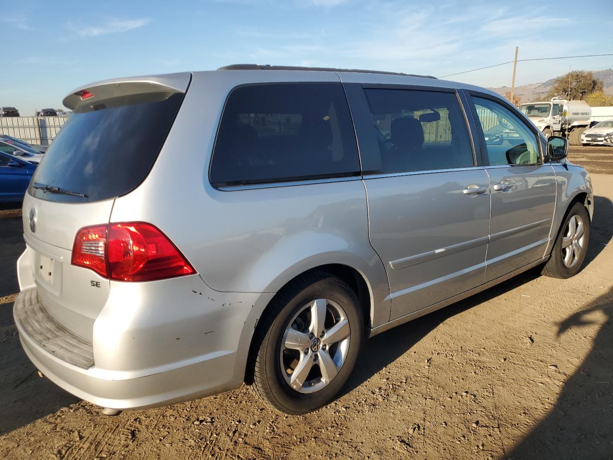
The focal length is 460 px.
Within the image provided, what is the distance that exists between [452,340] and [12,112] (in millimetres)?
44171

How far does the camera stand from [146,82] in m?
2.19

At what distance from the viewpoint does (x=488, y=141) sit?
358 centimetres

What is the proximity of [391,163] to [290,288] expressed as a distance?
106cm

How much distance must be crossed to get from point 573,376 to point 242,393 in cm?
207

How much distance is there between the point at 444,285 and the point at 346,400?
1054mm

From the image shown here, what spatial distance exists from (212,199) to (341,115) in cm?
101

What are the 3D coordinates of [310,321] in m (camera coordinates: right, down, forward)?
(0.02, 0.49, 2.48)

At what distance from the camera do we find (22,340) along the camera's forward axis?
8.01 feet

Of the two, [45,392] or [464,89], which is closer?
[45,392]

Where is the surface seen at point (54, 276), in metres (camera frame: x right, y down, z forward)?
(-1.22, 0.23, 2.22)

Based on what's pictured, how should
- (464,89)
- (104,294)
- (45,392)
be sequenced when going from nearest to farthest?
1. (104,294)
2. (45,392)
3. (464,89)

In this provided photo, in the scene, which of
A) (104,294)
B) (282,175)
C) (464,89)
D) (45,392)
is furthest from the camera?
(464,89)

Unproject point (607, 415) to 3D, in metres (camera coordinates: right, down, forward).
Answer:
(1.63, 1.00, 2.49)

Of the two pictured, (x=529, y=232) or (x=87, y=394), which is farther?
(x=529, y=232)

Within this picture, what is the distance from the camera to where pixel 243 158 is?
2213mm

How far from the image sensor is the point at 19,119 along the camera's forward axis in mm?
24047

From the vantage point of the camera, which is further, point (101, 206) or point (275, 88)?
point (275, 88)

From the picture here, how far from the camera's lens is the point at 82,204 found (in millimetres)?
2016

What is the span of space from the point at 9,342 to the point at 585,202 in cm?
532

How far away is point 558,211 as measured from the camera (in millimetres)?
4184

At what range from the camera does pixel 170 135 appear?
202 cm

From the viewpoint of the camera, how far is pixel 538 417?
2.50m
